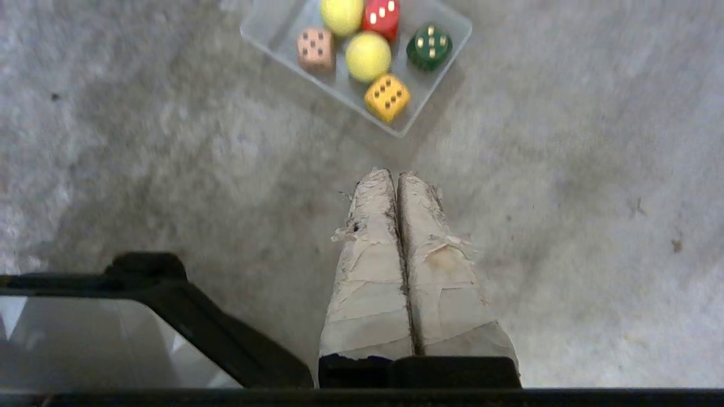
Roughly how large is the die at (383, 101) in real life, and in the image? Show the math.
True size ≈ 5.7 cm
Edge pixels: (372, 112), (402, 83)
Size in the image = √((402 - 372)² + (112 - 83)²) = 42 px
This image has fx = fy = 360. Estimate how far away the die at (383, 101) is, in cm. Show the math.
Depth = focal length · true size / size in the image = 360 · 5.7 / 42 = 48.9 cm
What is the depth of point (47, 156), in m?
0.577
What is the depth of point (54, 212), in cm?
57.9
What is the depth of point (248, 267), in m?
0.570
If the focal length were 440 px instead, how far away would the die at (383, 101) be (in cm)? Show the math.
Depth = focal length · true size / size in the image = 440 · 5.7 / 42 = 59.7 cm
